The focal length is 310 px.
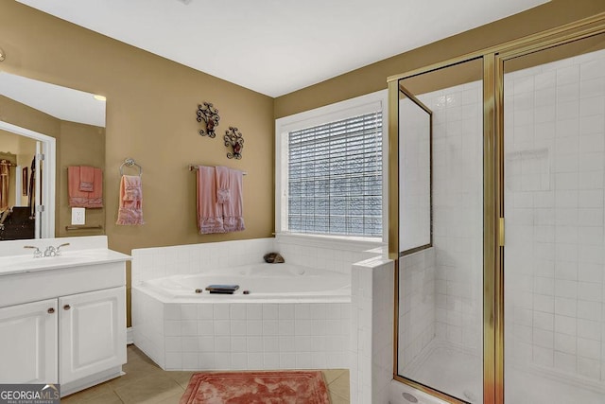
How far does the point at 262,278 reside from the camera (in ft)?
10.3

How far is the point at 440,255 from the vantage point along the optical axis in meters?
2.20

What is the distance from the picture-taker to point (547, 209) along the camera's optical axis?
185 cm

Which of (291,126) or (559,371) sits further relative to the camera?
(291,126)

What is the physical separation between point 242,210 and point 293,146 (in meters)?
1.01

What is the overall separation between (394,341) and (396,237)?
0.64 metres

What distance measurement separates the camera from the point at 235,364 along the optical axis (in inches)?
88.4

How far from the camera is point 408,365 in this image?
6.40ft

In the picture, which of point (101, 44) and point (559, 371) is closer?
point (559, 371)

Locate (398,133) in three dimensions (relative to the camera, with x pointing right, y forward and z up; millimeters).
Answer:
(612, 1993, 434)

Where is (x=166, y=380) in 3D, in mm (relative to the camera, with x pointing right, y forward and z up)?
(-925, 2131, -1218)

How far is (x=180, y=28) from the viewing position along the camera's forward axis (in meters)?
2.44

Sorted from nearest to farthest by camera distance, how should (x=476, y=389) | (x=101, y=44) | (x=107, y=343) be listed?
1. (x=476, y=389)
2. (x=107, y=343)
3. (x=101, y=44)

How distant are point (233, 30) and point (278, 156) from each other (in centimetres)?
162

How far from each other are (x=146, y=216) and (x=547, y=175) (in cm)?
300

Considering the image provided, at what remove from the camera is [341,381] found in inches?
83.1

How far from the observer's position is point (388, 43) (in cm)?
265

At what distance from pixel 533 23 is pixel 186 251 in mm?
3346

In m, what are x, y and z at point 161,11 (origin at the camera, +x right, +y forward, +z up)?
(-1.00, 2.22, 1.35)

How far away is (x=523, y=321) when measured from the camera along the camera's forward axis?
182cm

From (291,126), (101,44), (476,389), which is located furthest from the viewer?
(291,126)

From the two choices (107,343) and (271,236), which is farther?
(271,236)

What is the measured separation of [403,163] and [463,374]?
4.29 feet
